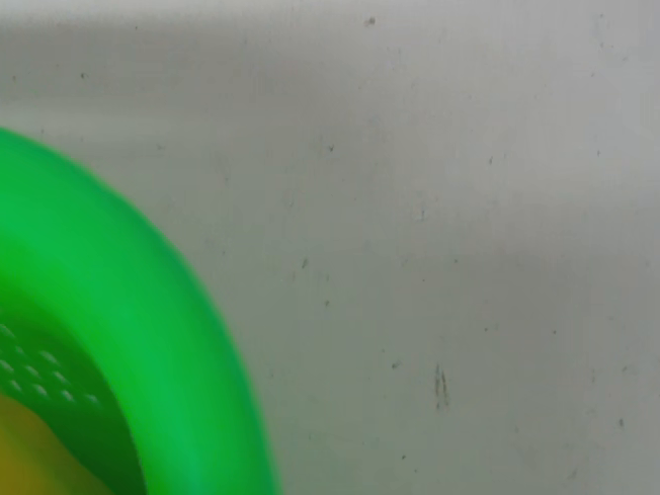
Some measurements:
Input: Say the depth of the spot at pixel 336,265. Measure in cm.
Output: approx. 18.8 cm
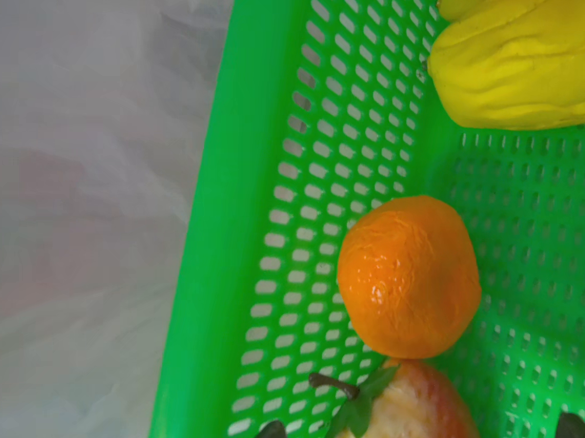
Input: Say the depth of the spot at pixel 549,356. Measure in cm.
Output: approx. 12.1 cm
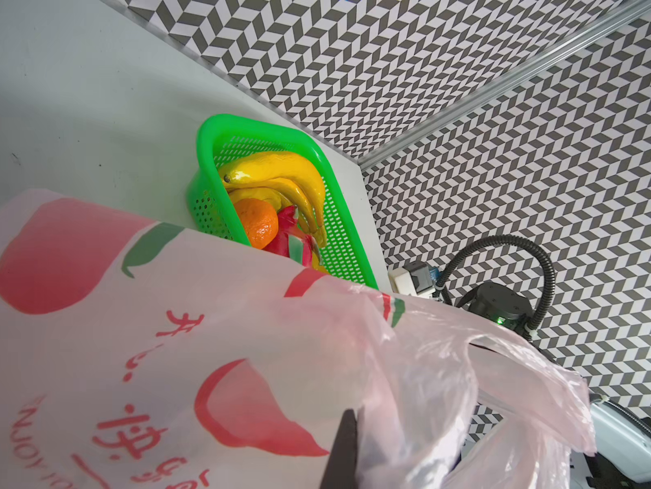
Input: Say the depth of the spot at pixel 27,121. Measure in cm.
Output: approx. 28.1 cm
